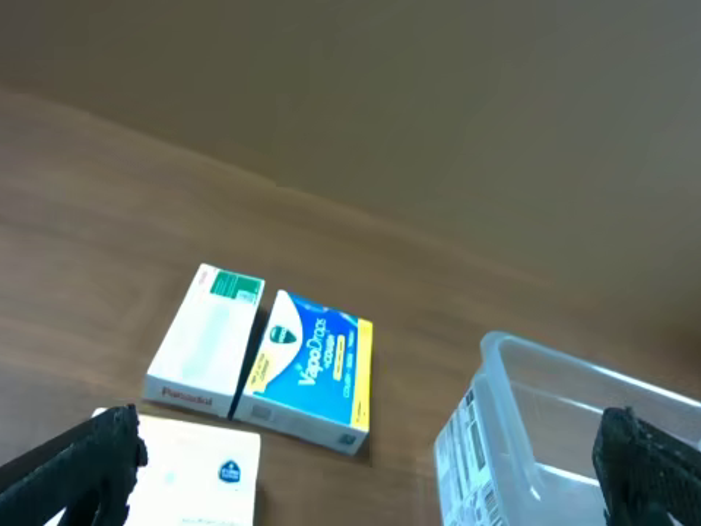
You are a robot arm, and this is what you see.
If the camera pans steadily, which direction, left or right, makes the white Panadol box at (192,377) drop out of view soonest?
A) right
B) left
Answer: A
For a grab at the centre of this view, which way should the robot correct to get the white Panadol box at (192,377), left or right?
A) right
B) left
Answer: B
